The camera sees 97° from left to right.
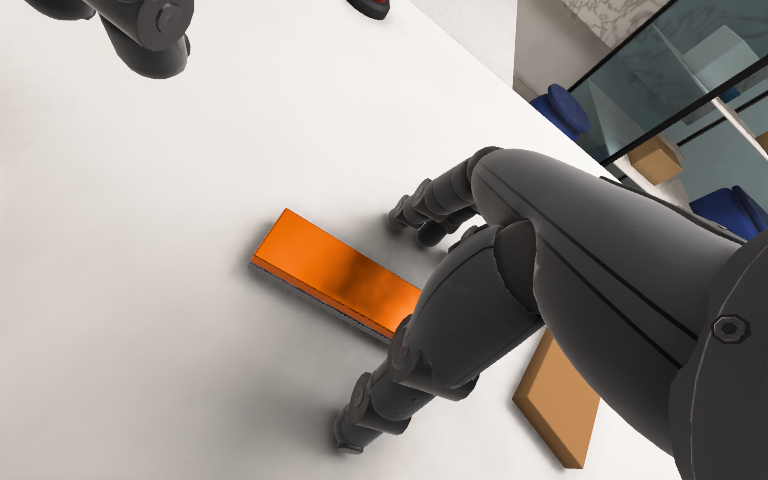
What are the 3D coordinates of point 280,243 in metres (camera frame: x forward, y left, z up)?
(0.157, 0.048, -0.002)

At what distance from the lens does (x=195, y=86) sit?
0.629 feet

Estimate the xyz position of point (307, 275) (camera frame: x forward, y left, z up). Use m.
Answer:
(0.156, 0.035, -0.016)

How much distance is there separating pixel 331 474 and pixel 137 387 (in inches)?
3.15

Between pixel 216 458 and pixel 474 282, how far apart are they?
11.2 cm

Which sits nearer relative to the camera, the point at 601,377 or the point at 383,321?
the point at 601,377

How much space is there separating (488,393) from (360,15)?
351 millimetres

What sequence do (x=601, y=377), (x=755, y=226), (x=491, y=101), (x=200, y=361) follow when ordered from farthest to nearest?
(x=755, y=226)
(x=491, y=101)
(x=200, y=361)
(x=601, y=377)

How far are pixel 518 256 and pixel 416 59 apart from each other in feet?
1.095

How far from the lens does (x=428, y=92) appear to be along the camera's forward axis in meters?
0.333

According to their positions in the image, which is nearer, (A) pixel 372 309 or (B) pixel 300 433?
(B) pixel 300 433

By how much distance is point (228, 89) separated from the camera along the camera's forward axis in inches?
8.00

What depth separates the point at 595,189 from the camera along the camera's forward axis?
0.253 ft

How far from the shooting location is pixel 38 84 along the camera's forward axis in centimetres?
14.9

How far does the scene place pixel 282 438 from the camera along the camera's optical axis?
13.4 cm

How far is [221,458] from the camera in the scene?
12.1 cm

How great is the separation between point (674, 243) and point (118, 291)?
167mm

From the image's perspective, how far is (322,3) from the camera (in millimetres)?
308

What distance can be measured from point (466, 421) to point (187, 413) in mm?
133

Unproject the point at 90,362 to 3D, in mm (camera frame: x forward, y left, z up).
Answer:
(115, 100, -42)

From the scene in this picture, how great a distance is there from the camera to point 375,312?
0.166 metres

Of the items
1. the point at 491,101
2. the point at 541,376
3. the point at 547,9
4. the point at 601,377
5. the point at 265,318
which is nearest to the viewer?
the point at 601,377

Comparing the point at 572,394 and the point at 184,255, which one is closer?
the point at 184,255
